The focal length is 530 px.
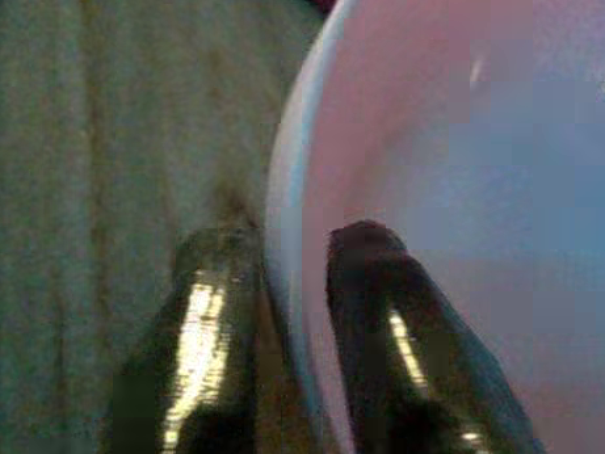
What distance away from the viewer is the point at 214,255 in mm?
78

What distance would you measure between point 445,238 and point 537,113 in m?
0.043

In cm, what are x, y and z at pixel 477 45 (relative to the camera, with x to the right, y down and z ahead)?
(4.3, -4.5, 13.1)

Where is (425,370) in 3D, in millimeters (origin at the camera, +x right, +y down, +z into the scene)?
(15, 17, 64)

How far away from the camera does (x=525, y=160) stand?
14.1 centimetres

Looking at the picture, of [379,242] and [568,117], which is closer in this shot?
[379,242]

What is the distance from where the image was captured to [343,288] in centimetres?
8.0

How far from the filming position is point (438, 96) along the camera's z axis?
13.1 cm

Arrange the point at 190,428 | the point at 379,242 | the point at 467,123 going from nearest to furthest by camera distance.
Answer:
the point at 190,428 < the point at 379,242 < the point at 467,123

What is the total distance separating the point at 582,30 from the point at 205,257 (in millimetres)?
117

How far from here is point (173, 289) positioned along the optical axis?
0.245 feet

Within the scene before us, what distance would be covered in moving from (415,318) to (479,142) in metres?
0.081

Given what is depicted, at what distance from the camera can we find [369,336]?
7.1 centimetres

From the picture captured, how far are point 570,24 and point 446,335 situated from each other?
10.6cm

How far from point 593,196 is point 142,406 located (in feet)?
0.432

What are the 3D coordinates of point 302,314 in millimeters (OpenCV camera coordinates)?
(0, 14, 86)

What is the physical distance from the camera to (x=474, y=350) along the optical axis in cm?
6.7

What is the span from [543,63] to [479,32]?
0.074 feet

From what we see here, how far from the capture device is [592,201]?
0.145 metres

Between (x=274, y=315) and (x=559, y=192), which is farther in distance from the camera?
(x=559, y=192)

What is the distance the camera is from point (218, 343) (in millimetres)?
67

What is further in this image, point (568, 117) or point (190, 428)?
point (568, 117)

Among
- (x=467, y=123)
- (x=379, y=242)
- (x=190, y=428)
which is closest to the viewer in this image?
(x=190, y=428)
